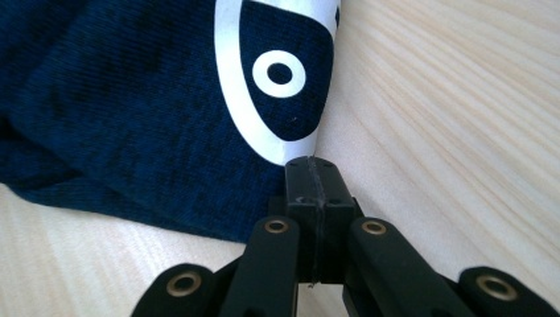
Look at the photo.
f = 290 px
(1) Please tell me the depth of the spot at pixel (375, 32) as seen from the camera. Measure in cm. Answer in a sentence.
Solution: The estimated depth of the spot at pixel (375, 32) from the camera is 15.5 centimetres.
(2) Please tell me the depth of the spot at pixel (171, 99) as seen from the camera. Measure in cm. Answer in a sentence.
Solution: The estimated depth of the spot at pixel (171, 99) from the camera is 12.9 centimetres.
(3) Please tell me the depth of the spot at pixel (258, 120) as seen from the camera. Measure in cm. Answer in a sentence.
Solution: The estimated depth of the spot at pixel (258, 120) from the camera is 12.2 centimetres.
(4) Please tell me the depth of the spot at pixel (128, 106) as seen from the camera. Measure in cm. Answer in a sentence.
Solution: The estimated depth of the spot at pixel (128, 106) from the camera is 12.5 centimetres.
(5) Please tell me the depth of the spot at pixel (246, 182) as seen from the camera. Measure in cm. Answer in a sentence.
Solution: The estimated depth of the spot at pixel (246, 182) from the camera is 10.9 centimetres.
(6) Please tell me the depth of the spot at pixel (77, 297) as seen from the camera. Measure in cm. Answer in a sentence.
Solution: The estimated depth of the spot at pixel (77, 297) from the camera is 12.2 centimetres.
